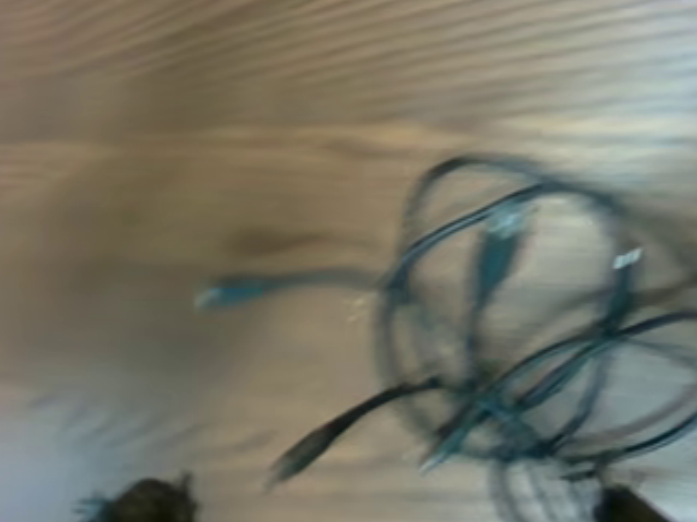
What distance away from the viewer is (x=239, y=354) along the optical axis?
394mm

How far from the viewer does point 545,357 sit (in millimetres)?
311

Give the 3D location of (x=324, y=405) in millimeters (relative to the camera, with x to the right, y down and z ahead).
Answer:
(-12, 75, 372)

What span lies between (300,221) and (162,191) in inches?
3.59

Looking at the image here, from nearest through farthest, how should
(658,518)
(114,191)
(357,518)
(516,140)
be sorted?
(658,518) → (516,140) → (357,518) → (114,191)

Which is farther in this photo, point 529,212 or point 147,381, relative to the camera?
point 147,381

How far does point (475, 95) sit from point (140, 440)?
0.288 meters

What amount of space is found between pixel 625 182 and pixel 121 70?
11.07 inches

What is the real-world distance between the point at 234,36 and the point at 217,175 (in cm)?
7.3

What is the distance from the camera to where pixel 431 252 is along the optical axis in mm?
331

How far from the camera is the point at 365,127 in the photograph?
33.9cm

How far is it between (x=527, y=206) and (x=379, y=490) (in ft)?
0.541

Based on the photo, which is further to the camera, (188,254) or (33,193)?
(33,193)

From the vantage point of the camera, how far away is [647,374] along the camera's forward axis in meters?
0.291

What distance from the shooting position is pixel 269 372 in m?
0.386

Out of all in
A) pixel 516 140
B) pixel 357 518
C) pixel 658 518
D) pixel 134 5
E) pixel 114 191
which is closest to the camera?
pixel 658 518

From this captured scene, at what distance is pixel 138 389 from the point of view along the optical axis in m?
0.435

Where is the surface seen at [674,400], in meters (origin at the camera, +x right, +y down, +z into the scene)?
(0.136, 0.059, 0.287)

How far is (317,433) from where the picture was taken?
14.82 inches

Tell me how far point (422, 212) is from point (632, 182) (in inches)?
3.73

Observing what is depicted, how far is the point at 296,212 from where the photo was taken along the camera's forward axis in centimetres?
36.5

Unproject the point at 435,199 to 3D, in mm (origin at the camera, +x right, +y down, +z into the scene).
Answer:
(41, -28, 327)

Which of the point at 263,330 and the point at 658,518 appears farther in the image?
the point at 263,330
